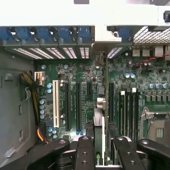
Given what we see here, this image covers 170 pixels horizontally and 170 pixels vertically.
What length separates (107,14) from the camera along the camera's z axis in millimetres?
111

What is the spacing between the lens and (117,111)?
10.31 inches

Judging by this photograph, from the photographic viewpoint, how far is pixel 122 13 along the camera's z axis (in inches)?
4.37

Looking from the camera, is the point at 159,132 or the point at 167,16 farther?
the point at 159,132

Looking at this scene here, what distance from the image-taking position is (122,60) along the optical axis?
26.0 centimetres

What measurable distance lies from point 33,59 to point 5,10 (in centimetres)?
14.7

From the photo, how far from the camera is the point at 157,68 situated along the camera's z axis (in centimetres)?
25.8

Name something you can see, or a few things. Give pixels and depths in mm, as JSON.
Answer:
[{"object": "motherboard", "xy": [149, 81], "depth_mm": 259}, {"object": "CPU socket", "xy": [159, 128], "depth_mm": 260}, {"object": "gpu", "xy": [99, 123], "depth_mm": 136}]

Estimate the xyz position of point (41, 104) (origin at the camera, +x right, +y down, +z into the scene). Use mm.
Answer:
(-80, 37, 263)

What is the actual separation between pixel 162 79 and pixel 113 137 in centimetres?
19.9

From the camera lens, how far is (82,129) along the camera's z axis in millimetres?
263

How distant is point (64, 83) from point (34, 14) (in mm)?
157

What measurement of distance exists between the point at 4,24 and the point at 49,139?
0.213m

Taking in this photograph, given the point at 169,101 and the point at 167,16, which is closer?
the point at 167,16

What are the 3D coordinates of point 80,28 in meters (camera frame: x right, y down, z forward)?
(-0.004, -0.055, 0.137)

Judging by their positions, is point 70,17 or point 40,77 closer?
point 70,17

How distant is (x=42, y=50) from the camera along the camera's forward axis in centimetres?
18.2

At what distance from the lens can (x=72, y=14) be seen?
11.2 cm
